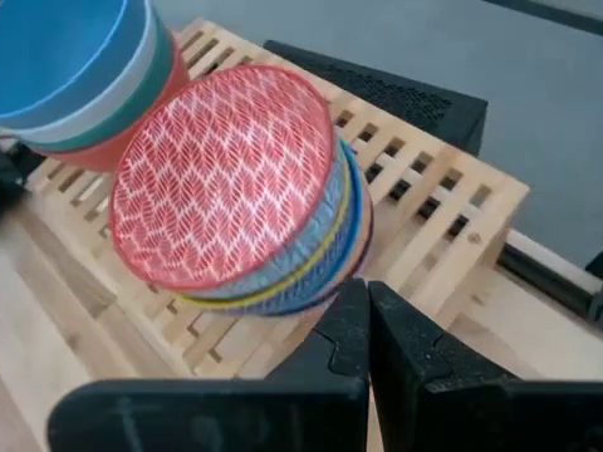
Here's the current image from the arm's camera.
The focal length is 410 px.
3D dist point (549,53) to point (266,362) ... 1.631 m
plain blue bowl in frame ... true
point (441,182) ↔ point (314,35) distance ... 1.649 m
